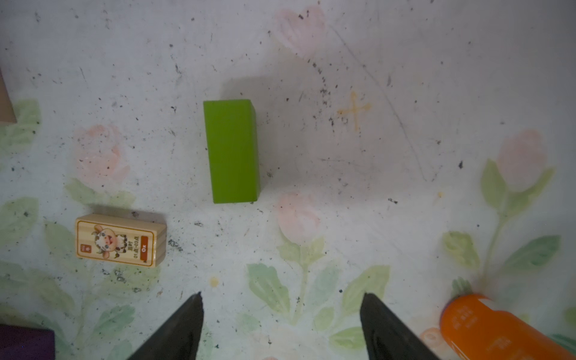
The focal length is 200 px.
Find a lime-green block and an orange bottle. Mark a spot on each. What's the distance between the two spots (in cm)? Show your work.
Lime-green block: at (231, 150), depth ≈ 12.8 cm
Orange bottle: at (498, 330), depth ≈ 14.5 cm
Difference across the image ≈ 22.2 cm
Depth difference = 14.5 - 12.8 = 1.7 cm
Straight-line distance = √(difference across the image² + depth difference²) = √(22.2² + 1.7²) = 22.3 cm
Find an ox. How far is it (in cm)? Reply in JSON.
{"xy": [120, 240], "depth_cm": 15.1}
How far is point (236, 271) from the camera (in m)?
0.172
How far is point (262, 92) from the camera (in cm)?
15.1
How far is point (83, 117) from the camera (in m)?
0.151
